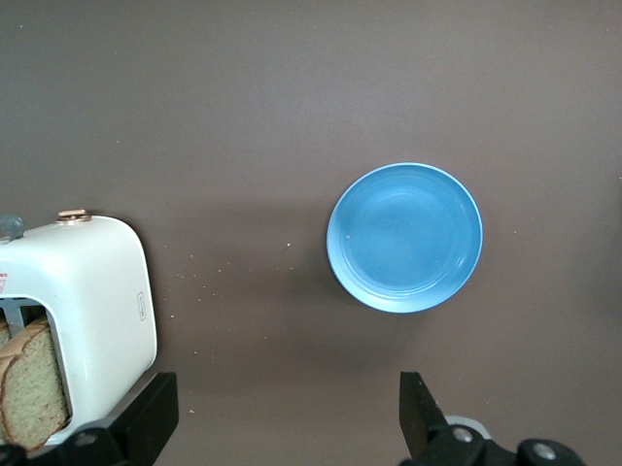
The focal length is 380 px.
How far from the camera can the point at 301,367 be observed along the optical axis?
1.816 ft

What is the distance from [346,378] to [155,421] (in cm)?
46.3

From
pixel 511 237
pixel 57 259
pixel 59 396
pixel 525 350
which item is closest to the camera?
pixel 57 259

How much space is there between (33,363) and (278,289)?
28.1 cm

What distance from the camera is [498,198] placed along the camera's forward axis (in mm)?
494

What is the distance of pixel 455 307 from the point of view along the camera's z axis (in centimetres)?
52.9

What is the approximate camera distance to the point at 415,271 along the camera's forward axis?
510 millimetres

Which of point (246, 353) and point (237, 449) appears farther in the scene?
point (237, 449)

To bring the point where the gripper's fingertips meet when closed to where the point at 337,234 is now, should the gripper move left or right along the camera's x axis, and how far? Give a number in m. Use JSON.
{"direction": "right", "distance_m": 0.041}

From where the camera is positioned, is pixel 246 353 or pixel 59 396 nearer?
pixel 59 396

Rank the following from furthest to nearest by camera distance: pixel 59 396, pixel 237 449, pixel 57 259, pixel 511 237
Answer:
1. pixel 237 449
2. pixel 511 237
3. pixel 59 396
4. pixel 57 259

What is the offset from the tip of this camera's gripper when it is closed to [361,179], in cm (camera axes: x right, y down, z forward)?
(6.8, -13.4, 30.1)

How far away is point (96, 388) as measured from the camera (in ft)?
1.300

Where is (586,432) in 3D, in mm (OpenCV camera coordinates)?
(416, 299, 572)

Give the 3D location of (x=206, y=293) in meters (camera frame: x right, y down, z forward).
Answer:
(-0.152, 0.080, 0.530)

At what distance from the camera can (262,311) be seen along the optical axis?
0.534 meters

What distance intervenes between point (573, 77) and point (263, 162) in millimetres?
399

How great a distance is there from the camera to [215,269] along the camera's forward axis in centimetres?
52.1

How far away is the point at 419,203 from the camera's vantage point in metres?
0.490

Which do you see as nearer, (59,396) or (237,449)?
(59,396)

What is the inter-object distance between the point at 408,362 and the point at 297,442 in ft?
0.707

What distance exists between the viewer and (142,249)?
0.515 m

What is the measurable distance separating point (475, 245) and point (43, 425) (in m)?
0.522

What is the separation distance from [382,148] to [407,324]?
250 mm

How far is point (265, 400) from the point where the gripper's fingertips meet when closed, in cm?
44.8

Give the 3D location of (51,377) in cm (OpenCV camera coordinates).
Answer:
(-26.7, 14.2, 37.8)

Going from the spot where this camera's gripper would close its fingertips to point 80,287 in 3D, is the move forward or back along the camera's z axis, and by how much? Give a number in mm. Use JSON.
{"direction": "forward", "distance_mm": 210}
